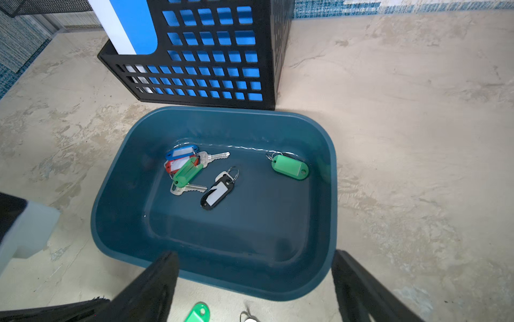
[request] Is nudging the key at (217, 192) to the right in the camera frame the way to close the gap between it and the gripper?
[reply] Yes.
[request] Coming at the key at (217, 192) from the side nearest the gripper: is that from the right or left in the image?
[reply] Right.
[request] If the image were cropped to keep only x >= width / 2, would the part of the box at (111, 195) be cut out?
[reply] Yes.
